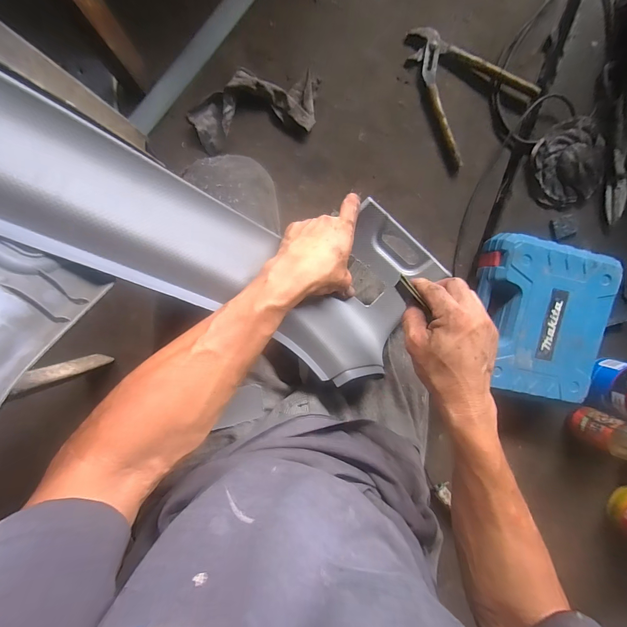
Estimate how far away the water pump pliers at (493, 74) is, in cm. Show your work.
Opposite edges: (413, 28), (457, 170)
Physical span parallel to the image plane ~ 26.9 cm
Span in pixels = sqrt((457 - 413)**2 + (170 - 28)**2) = 149 px
Focal length ~ 320 px
Distance from the camera = focal length * physical span / span in pixels = 320 * 26.9 / 149 = 57.8 cm
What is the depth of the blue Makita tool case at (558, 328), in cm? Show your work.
Opposite edges: (551, 240), (512, 392)
Physical span parallel to the image plane ~ 29.5 cm
Span in pixels = sqrt((551 - 512)**2 + (392 - 240)**2) = 157 px
Distance from the camera = focal length * physical span / span in pixels = 320 * 29.5 / 157 = 60.1 cm
